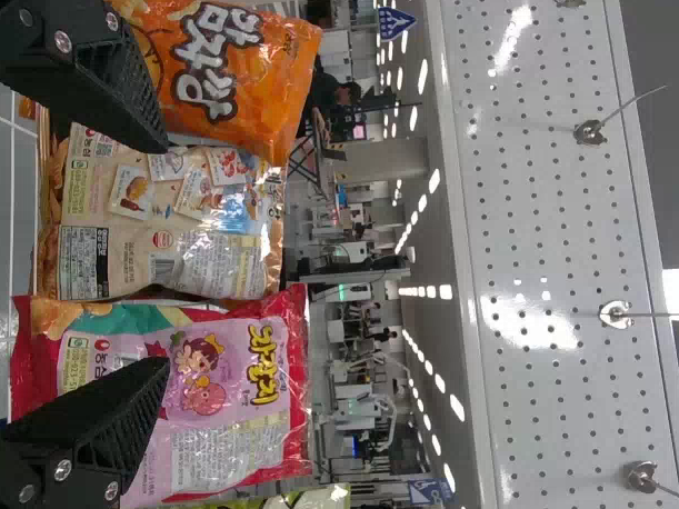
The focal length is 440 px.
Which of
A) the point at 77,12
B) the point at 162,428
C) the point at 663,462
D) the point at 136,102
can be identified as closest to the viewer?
the point at 77,12

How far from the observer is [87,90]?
126 mm

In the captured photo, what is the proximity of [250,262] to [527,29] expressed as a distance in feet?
1.161

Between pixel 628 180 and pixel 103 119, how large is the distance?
448 millimetres

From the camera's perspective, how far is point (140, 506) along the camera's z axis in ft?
1.057

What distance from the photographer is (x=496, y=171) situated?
42.2 cm

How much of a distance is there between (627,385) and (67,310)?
477mm

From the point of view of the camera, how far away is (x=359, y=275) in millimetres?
4333

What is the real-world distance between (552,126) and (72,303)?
0.449 m

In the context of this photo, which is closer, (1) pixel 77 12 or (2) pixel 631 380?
(1) pixel 77 12

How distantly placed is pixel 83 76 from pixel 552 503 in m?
0.464

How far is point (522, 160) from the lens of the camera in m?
0.421

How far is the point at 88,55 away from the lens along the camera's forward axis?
0.399 feet

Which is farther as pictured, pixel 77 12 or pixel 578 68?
pixel 578 68

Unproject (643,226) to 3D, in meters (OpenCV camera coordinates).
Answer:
(0.288, -0.027, 0.411)

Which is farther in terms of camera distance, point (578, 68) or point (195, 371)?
point (578, 68)

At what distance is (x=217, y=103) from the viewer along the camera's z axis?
360mm

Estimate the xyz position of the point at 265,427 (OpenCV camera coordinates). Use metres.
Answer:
(-0.064, 0.148, 0.373)

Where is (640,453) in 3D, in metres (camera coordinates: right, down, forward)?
(0.270, 0.179, 0.390)

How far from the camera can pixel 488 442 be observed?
396 millimetres

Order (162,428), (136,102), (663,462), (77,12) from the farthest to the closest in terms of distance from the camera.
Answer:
(663,462)
(162,428)
(136,102)
(77,12)

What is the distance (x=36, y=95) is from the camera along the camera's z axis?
0.422 feet

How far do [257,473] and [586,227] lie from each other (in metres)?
0.379
